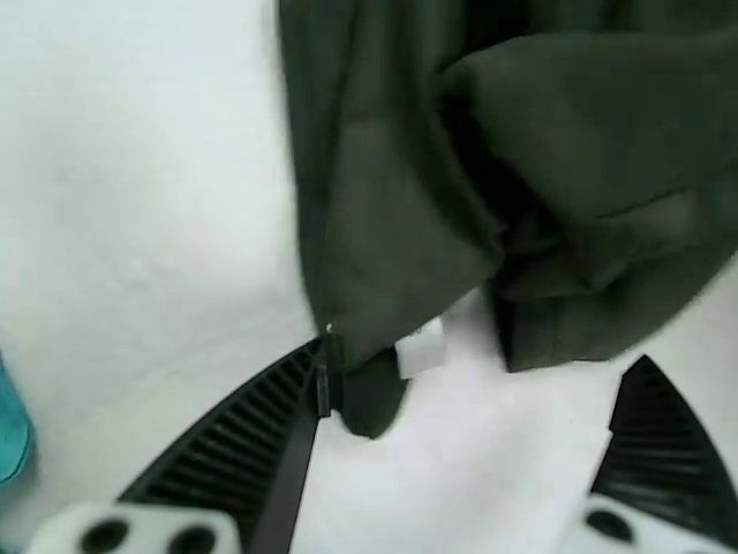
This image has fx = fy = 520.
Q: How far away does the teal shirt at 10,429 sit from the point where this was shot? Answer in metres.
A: about 0.193 m
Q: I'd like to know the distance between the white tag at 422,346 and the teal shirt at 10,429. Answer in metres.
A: about 0.158 m
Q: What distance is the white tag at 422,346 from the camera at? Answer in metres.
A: about 0.153 m
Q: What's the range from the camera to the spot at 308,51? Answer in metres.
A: about 0.160 m
